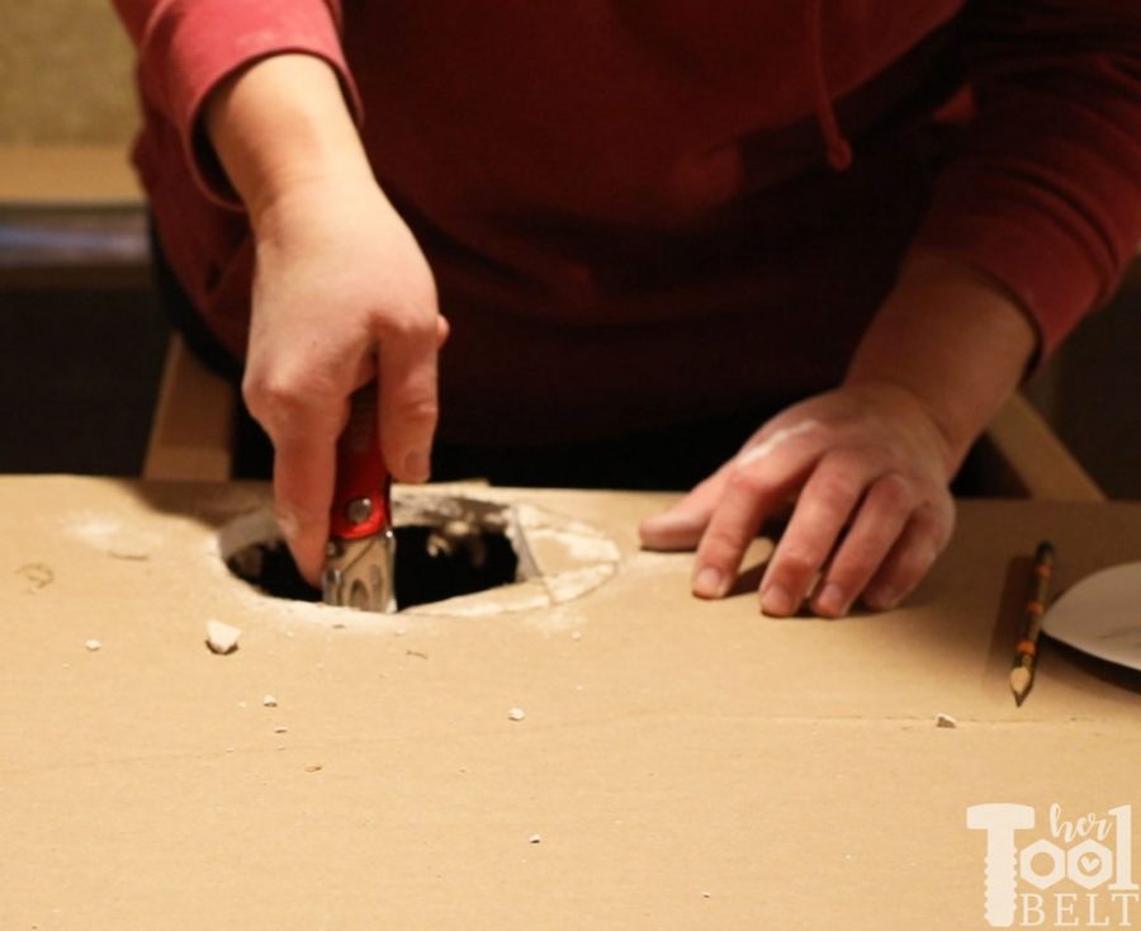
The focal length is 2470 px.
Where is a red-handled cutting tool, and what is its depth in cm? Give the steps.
Position in the image: (361, 516)
Endpoints: (359, 608), (364, 387)
Span in the image = sqrt((364 - 359)^2 + (608 - 387)^2) = 221 px
Physical span ≈ 9.0 cm
Depth = focal length * physical span / span in the image = 2470 * 9.0 / 221 = 100.6 cm
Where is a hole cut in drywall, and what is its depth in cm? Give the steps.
Position in the image: (450, 556)
Endpoints: (218, 548), (618, 556)
Span in the image = sqrt((618 - 218)^2 + (556 - 548)^2) = 400 px
Physical span ≈ 17.7 cm
Depth = focal length * physical span / span in the image = 2470 * 17.7 / 400 = 109.3 cm
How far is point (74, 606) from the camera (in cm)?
97.5
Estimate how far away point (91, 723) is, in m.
0.887
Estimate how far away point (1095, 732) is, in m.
0.914
